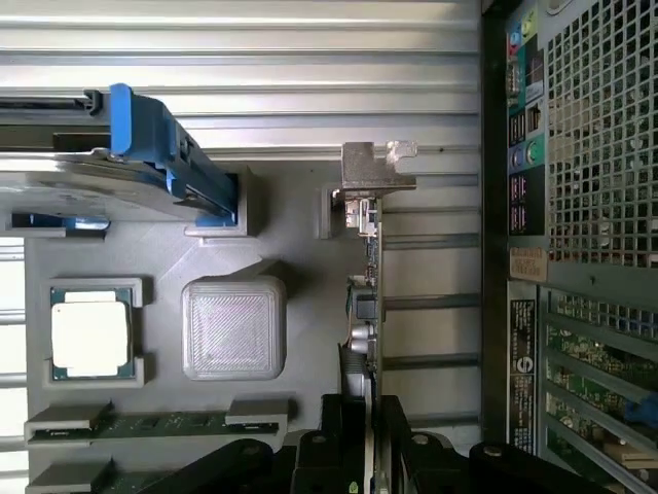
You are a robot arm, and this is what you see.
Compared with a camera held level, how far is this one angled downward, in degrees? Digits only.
86
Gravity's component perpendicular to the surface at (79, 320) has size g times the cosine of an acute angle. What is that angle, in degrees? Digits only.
0
